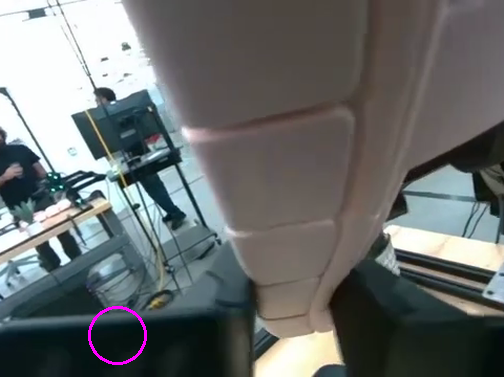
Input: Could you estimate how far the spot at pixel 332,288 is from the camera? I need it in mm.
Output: 82
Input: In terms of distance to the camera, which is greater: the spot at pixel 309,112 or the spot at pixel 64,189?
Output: spot at pixel 64,189
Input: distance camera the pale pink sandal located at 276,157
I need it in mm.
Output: 56
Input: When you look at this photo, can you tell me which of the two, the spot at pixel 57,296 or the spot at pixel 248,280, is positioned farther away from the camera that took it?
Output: spot at pixel 57,296
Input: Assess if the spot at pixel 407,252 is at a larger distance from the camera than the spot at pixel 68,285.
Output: Nope.
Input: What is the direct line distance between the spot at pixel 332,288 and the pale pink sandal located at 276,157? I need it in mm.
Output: 42
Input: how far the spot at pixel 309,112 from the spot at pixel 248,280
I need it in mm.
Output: 41
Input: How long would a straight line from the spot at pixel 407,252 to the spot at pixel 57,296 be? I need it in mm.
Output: 2280
